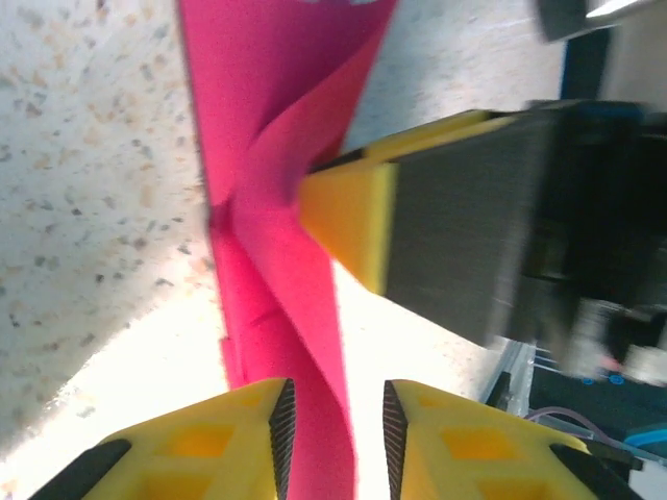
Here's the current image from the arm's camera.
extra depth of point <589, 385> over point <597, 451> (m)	0.32
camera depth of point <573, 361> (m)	0.10
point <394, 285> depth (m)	0.11
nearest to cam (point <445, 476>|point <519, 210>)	point <445, 476>
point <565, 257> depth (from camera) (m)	0.10
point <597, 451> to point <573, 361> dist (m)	0.36
